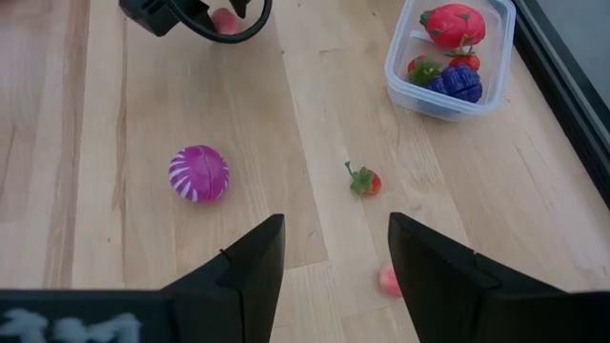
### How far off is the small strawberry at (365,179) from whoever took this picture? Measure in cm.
around 30.8 centimetres

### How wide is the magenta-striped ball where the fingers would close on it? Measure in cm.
around 5.2 centimetres

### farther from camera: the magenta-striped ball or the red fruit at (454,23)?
the red fruit

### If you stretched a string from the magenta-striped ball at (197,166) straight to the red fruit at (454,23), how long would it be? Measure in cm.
around 32.3 centimetres

